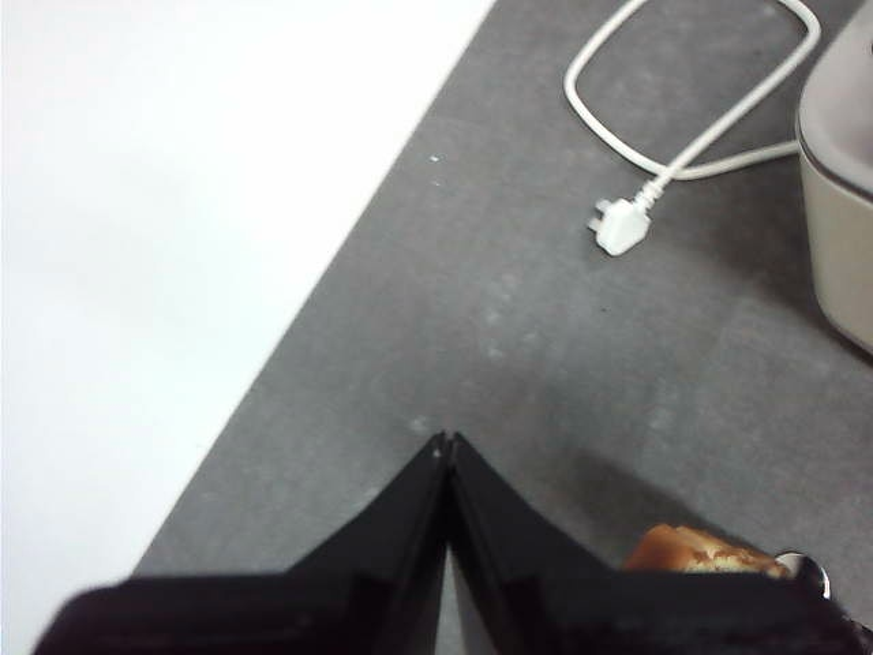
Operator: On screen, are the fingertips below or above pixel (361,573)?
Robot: above
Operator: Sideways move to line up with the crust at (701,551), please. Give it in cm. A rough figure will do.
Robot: 10cm right
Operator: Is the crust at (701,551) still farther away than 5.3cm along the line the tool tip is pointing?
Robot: yes
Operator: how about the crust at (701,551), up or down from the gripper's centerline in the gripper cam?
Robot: down
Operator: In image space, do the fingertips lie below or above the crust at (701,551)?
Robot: above
